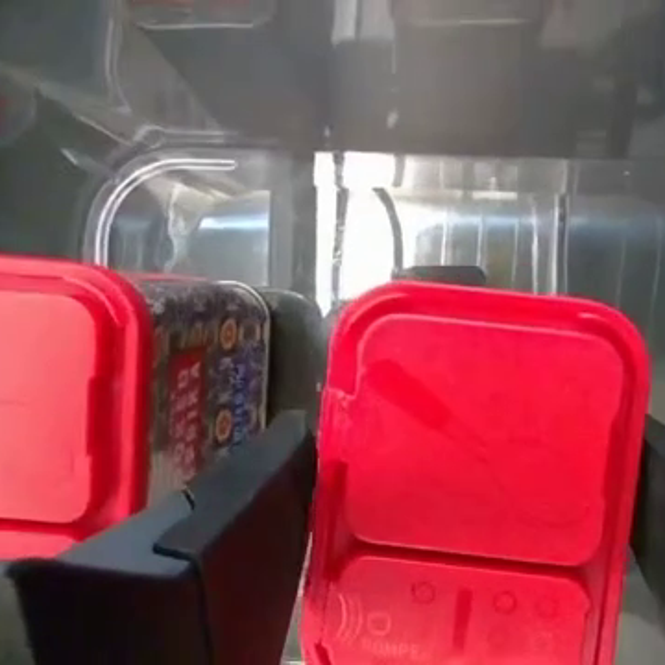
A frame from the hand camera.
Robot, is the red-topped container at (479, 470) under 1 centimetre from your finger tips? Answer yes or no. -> no
